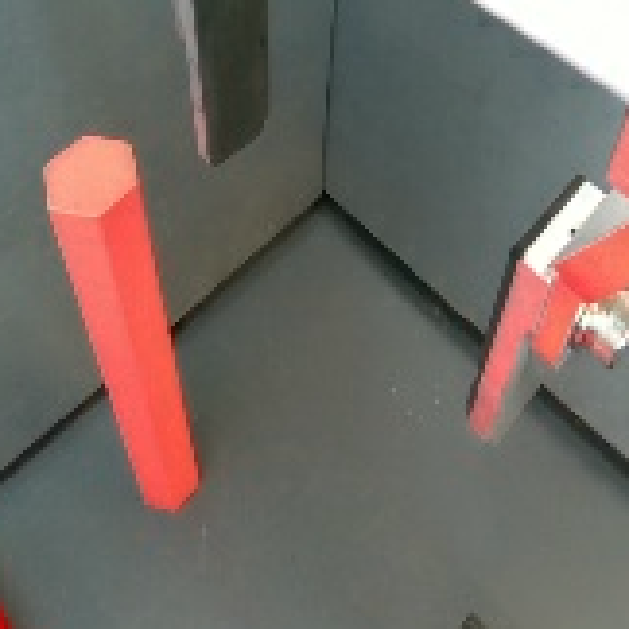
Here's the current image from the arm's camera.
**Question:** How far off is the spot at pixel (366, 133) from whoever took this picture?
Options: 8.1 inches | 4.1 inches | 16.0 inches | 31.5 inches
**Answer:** 16.0 inches

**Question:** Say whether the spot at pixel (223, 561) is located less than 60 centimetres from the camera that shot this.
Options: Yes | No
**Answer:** Yes

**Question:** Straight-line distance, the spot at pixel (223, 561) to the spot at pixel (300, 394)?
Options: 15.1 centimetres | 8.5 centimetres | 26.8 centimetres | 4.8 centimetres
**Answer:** 8.5 centimetres

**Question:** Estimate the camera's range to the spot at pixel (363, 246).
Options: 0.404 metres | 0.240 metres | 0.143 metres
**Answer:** 0.404 metres

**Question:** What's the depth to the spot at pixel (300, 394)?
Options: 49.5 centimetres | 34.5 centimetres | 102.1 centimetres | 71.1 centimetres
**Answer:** 34.5 centimetres

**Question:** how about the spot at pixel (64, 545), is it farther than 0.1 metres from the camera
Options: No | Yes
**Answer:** Yes

